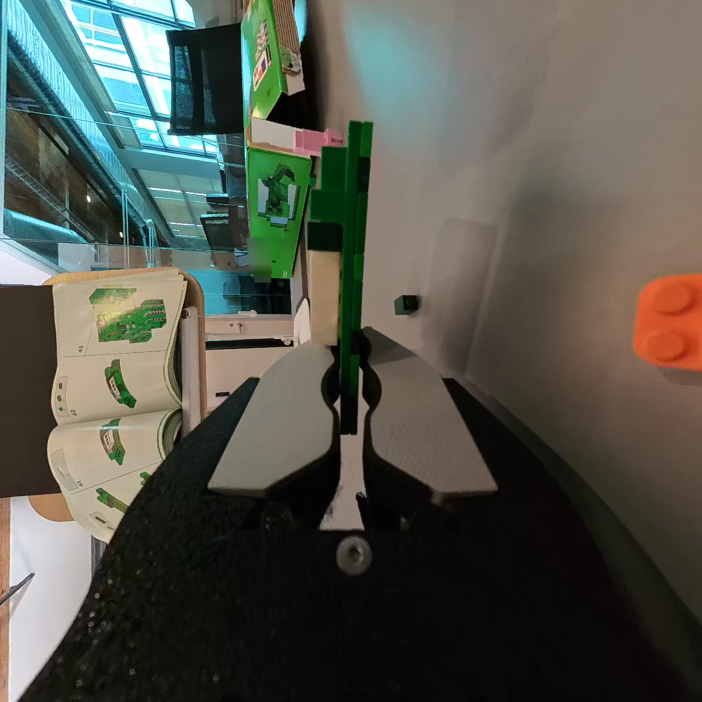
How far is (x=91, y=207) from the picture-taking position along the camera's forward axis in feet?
14.233

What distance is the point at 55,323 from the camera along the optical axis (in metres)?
0.411

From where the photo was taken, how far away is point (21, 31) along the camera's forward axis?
2765 millimetres

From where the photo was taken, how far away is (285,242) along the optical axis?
47.9 cm

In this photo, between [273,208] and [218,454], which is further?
[273,208]

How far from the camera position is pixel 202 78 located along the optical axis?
1.077 meters

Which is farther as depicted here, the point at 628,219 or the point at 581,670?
the point at 628,219

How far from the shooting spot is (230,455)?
71 millimetres

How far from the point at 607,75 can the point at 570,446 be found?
3.57 inches

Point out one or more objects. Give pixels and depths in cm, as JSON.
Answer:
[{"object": "open instruction booklet", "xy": [114, 380], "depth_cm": 38.3}, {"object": "small dark green brick", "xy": [406, 304], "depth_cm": 14.7}, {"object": "orange brick separator", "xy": [670, 323], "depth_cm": 5.1}]

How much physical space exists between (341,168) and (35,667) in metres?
5.161

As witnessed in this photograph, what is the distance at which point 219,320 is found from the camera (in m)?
3.665

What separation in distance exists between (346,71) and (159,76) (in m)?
5.868

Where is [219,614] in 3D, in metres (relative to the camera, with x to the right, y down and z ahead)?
(-0.019, 0.039, 0.043)

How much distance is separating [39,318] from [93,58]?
18.477ft

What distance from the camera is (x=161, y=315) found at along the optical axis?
39.9 centimetres

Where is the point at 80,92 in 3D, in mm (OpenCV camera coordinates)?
(-3406, -3263, 3715)

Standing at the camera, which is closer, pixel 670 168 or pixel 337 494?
pixel 670 168
